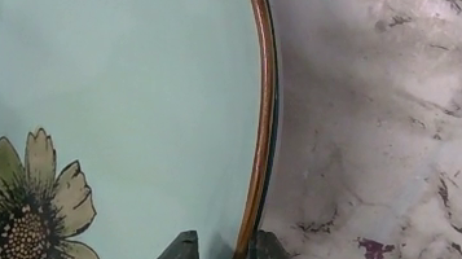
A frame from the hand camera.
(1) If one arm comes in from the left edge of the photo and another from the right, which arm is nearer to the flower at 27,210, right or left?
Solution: left
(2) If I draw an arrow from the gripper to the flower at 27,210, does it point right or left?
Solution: left
